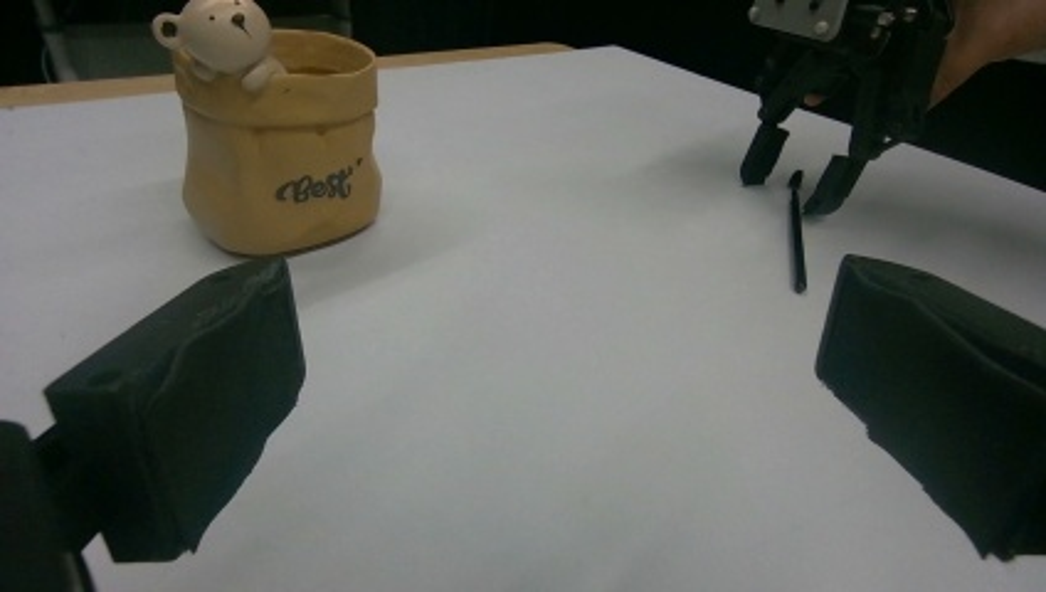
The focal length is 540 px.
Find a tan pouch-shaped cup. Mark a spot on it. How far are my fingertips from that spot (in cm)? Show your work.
Where the fingertips would meet: pixel (570, 305), depth ≈ 11.2 cm
Tan pouch-shaped cup: pixel (282, 191), depth ≈ 21.5 cm
Forward = object depth - fingertip depth = 21.5 - 11.2 = 10.3 cm
Right of the fingertips ≈ -10.7 cm
Down from the fingertips ≈ -4.4 cm
Total distance = √(forward² + right² + down²) = √(10.3² + (-10.7)² + (-4.4)²) = 15.5 cm
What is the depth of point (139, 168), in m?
0.278
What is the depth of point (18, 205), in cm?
23.8
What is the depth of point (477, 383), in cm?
19.2
